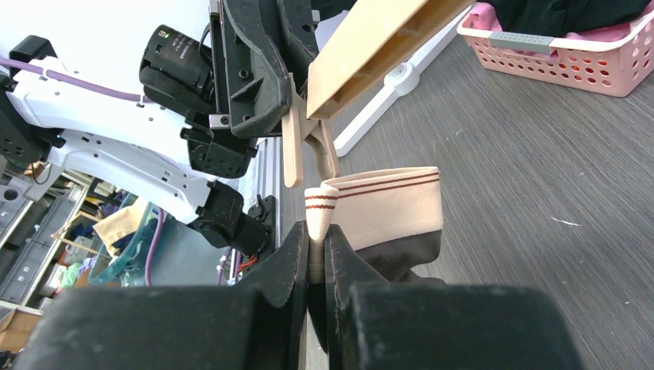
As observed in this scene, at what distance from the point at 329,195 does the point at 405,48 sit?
2.27 inches

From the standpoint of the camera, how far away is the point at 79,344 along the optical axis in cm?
3.0

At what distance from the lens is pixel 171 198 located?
0.468m

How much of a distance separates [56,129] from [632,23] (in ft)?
2.027

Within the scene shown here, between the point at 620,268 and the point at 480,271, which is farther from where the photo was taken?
the point at 480,271

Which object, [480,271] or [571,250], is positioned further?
[480,271]

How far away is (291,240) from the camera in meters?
0.114

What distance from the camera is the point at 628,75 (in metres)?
0.329

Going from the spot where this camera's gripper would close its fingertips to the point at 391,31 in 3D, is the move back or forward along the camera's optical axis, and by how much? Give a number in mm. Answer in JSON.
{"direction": "back", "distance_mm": 59}

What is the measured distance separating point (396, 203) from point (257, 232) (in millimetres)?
436

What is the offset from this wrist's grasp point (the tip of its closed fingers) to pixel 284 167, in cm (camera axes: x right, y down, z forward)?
(-1.6, -2.9, 2.2)

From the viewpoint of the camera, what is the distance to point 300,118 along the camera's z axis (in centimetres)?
16.3

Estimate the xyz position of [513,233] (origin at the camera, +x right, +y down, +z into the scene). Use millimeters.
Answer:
(201, 47, 349)

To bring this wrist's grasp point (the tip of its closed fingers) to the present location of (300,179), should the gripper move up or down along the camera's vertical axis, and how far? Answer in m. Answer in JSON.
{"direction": "up", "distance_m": 0.022}

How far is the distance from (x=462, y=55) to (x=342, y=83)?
1.689ft

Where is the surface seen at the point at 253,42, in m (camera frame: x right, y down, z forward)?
(-0.039, -0.082, 0.185)

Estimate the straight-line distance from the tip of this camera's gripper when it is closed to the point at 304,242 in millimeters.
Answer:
36

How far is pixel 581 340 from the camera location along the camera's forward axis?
27.1 centimetres

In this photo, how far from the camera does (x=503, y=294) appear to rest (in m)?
0.034

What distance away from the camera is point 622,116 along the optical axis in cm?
34.1

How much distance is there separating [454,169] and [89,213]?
3.941 meters

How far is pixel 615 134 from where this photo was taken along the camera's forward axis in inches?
13.26

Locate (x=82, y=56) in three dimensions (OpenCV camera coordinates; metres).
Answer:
(-0.457, -0.251, 0.626)

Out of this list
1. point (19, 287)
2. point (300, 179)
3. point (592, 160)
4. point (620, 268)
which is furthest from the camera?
point (19, 287)

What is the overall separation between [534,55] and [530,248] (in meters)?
0.226

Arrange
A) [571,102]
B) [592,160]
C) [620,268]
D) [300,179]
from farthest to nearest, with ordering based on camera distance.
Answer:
[571,102]
[592,160]
[620,268]
[300,179]

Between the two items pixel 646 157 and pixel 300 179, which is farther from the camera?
pixel 646 157
